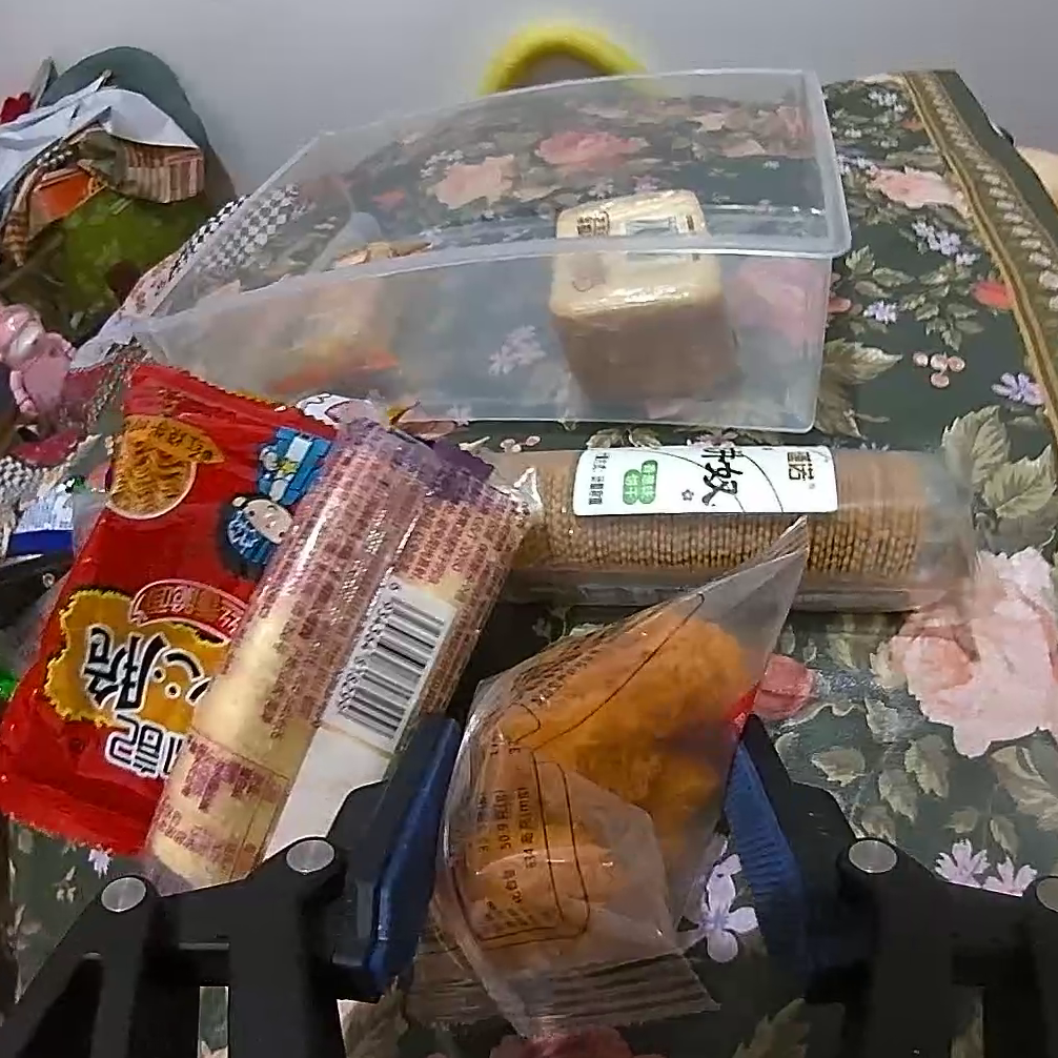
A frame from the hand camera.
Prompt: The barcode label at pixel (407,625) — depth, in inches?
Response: 4.7 in, roughly.

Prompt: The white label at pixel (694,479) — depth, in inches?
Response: 5.6 in, roughly.

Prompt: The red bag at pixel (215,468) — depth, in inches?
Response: 5.0 in, roughly.

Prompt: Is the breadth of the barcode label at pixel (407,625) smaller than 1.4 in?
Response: Yes

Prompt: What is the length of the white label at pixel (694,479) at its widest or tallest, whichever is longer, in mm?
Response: Roughly 59 mm.

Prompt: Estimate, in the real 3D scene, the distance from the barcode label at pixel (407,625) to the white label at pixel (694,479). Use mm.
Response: I get 69 mm.

